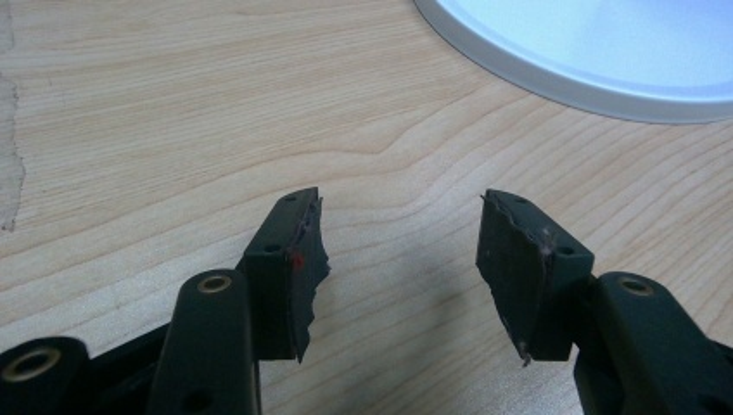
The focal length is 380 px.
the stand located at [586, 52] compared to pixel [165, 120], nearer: Pixel [165, 120].
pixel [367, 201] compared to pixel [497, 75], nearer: Pixel [367, 201].
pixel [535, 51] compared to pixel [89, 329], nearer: Pixel [89, 329].
